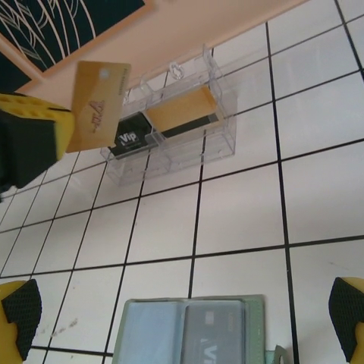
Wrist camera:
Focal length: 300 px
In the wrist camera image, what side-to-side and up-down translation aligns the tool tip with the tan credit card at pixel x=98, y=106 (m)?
0.069 left, 0.020 up

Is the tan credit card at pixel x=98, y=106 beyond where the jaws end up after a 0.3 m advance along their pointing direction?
No.

